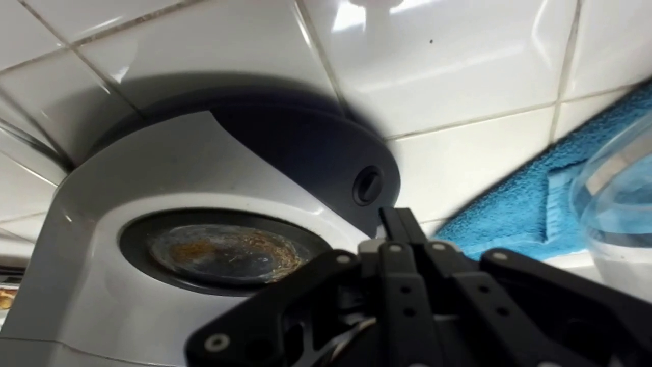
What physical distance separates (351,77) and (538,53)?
0.290 ft

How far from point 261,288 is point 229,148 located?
149 mm

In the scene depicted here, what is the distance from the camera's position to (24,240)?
362 mm

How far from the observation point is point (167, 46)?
17.6 cm

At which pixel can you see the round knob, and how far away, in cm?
(368,185), 21.4 cm

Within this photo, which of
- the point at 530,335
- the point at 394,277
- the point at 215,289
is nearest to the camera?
the point at 530,335

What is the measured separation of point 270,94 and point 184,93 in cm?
4.6

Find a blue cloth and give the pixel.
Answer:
(514, 214)

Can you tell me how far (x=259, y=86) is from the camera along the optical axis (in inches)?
7.69

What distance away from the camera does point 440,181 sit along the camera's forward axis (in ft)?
0.872

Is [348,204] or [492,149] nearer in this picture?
[348,204]

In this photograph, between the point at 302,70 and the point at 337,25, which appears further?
the point at 302,70

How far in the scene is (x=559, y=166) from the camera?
23.2cm

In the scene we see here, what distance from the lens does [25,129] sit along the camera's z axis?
22.7 cm

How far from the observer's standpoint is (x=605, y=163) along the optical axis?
19.6 cm

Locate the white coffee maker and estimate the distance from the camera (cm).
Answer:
(168, 158), 19.1 cm

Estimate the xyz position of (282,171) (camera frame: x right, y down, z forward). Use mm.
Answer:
(-23, -8, 192)

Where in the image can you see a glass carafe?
[621, 204]

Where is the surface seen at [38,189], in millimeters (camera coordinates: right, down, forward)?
(-221, 3, 286)

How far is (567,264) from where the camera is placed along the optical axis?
0.388m

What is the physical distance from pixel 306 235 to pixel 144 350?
153 mm
